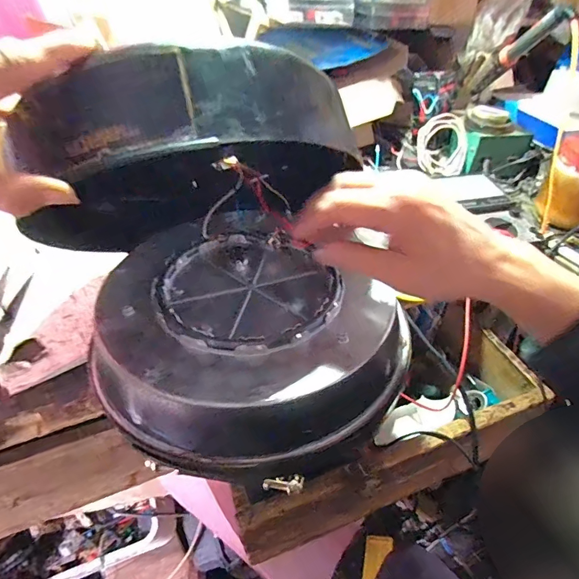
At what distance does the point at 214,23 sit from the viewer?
2.721ft

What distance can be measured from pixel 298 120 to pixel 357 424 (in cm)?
23.2

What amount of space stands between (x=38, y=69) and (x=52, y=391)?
27.2 cm

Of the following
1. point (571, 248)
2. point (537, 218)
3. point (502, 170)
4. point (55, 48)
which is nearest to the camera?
point (55, 48)

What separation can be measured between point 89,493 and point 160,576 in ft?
1.532

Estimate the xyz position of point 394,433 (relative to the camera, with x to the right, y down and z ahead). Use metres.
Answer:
(0.141, 0.192, 0.519)

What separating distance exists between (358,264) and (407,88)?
0.567 m

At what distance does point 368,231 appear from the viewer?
0.285m

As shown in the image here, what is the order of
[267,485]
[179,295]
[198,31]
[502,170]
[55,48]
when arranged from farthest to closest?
[198,31], [502,170], [179,295], [267,485], [55,48]

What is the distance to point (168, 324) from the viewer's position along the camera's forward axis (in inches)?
13.41

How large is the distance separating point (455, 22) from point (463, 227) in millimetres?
645

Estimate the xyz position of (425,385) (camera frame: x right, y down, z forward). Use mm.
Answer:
(189, 133, 541)

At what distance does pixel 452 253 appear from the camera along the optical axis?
0.894 ft

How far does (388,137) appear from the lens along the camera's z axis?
30.77 inches

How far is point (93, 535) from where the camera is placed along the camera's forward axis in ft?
2.497

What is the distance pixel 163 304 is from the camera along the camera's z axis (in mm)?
358

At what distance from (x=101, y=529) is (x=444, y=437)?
68.0 cm

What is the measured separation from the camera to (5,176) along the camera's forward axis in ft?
0.853

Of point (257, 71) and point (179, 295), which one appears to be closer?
point (257, 71)

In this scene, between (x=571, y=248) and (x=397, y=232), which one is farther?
(x=571, y=248)

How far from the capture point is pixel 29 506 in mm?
459

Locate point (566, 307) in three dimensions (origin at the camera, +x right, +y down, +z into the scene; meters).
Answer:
(0.186, 0.013, 0.260)
